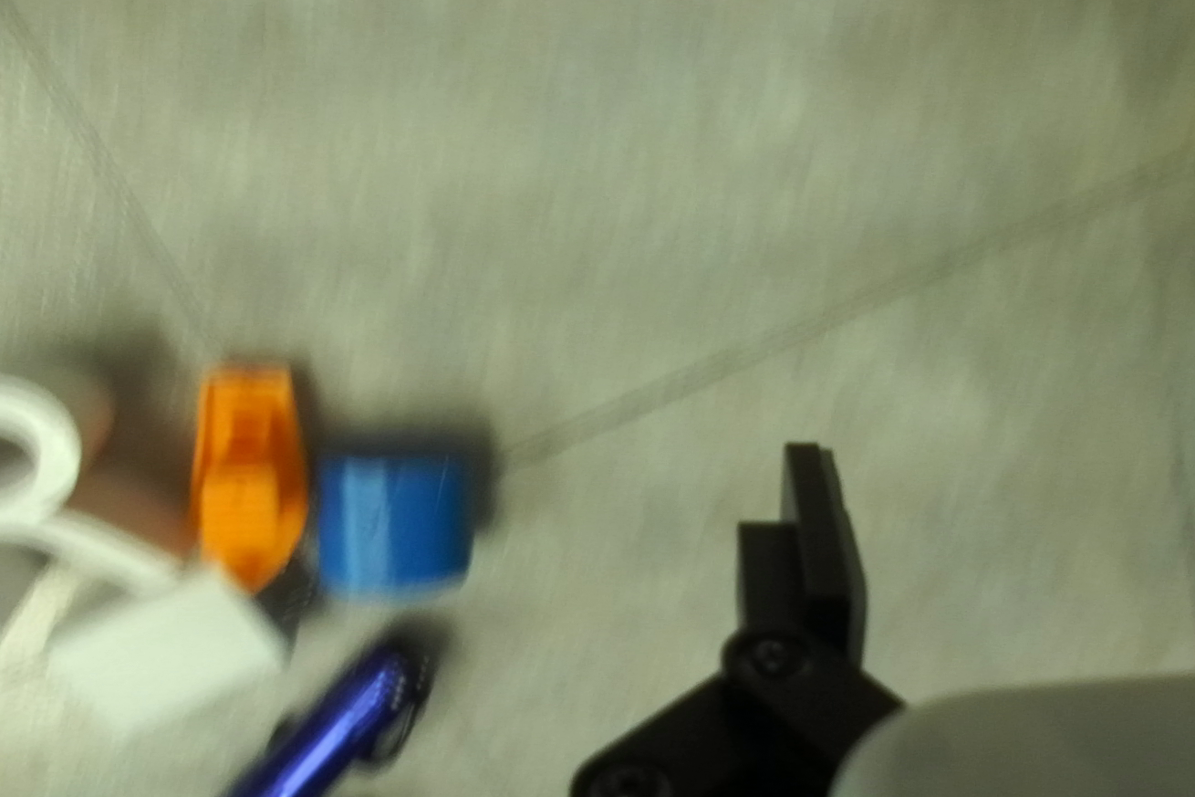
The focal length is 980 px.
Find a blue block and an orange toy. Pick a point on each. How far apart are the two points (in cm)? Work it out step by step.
Blue block: pixel (393, 530), depth ≈ 28.0 cm
Orange toy: pixel (253, 473), depth ≈ 25.9 cm
Gap across the image ≈ 3.5 cm
Depth gap = 28.0 - 25.9 = 2.1 cm
Distance = √(gap across the image² + depth gap²) = √(3.5² + 2.1²) = 4.1 cm
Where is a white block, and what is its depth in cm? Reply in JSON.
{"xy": [169, 655], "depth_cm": 27.9}
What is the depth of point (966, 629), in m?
0.402
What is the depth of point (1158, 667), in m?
0.446
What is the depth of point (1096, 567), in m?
0.412
